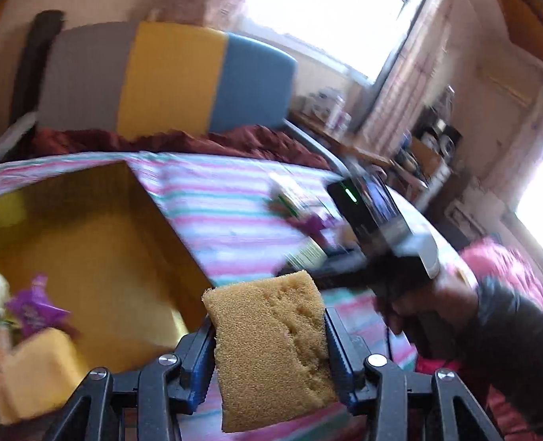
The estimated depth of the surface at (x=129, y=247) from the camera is 252 mm.
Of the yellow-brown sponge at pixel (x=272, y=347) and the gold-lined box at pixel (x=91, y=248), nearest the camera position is the yellow-brown sponge.
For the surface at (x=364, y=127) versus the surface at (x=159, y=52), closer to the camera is the surface at (x=159, y=52).
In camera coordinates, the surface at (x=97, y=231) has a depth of 250 mm.
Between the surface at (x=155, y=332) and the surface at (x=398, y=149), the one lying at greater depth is the surface at (x=398, y=149).
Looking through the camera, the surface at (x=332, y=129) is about 1389 mm away.
